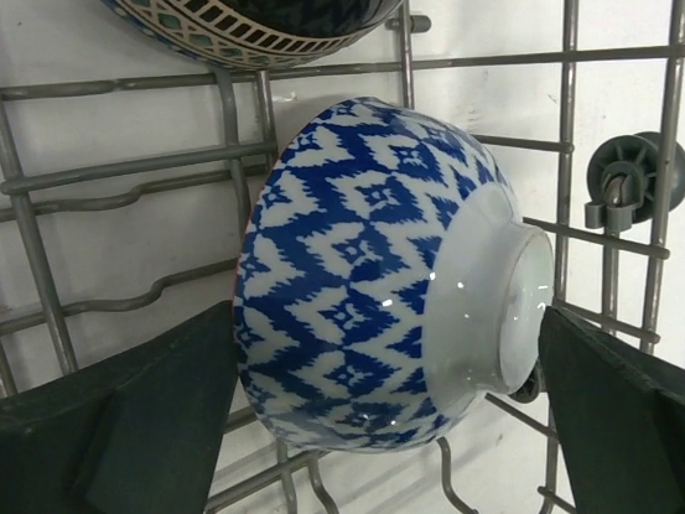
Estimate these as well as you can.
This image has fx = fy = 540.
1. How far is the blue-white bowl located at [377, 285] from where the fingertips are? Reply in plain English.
Distance is 31 mm.
